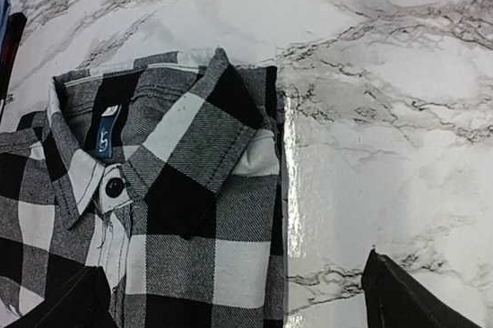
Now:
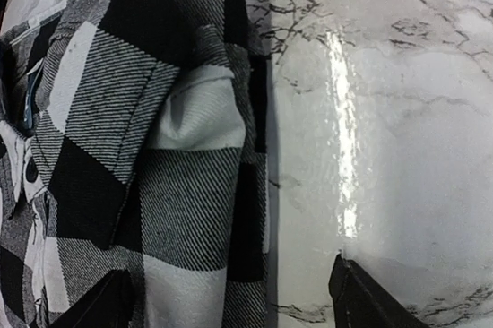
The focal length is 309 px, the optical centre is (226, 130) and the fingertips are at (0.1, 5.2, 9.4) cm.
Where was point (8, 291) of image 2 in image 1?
[58, 293]
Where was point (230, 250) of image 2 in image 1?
[272, 233]
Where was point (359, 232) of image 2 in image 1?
[335, 225]
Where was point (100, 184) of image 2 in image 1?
[193, 194]
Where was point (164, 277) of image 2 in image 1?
[234, 250]
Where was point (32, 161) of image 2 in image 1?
[117, 181]
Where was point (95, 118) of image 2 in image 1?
[198, 153]
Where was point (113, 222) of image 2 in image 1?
[199, 219]
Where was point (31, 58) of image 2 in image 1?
[97, 102]
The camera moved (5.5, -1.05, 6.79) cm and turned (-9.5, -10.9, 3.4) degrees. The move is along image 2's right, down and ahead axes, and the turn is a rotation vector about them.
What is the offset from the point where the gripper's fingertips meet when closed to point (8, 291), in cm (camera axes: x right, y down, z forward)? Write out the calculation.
Match in image 1: (58, 293)
Lens distortion: too large to triangulate
Estimated depth ≈ 13.2 cm
Right of the camera ≈ -12.7 cm
Down from the camera ≈ 9.4 cm
Offset = (right, down, depth) − fingertips = (-12.7, 9.4, 13.2) − (0.1, 5.2, 9.4) = (-12.8, 4.2, 3.8) cm
Would the fingertips close on that exact spot? no
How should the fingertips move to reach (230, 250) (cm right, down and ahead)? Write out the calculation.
Match in image 1: (272, 233)
Lens distortion: small
Corrected for the turn = (272, 233) rotated by (9.5, 10.9, -3.4) degrees = (336, 177)
Parallax in x = 336 − 230 = 106 px
Pixels from centre = 336 − 226 = 110 px
Depth = (focal length × move right − pixels from centre × move ahead) ÷ parallax = (309 × 5.5 − 110 × 6.79) ÷ 106 = (1699.5 − 746.9) ÷ 106 = 952.6 ÷ 106 = 9.0 cm
Right of the camera ≈ 0.1 cm
Down from the camera ≈ 3.7 cm
Offset = (right, down, depth) − fingertips = (0.1, 3.7, 9.0) − (0.1, 5.2, 9.4) = (0.0, -1.5, -0.4) cm
Would the fingertips close on that exact spot? maybe
